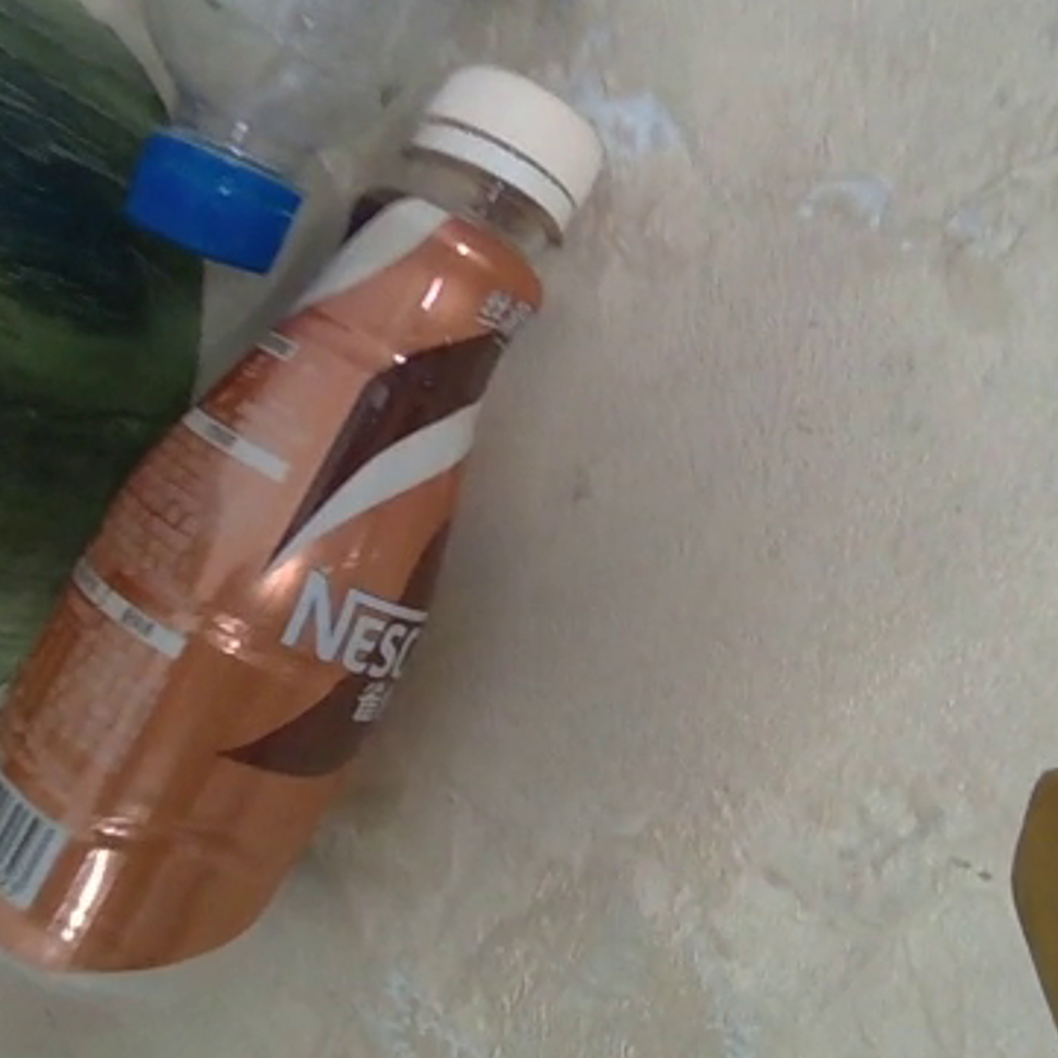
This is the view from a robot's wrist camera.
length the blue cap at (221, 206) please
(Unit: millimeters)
29 millimeters.
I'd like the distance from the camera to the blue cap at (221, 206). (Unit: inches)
About 8.0 inches.
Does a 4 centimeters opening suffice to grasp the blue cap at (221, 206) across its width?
Yep.
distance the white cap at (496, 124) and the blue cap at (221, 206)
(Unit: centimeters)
I get 5.1 centimeters.
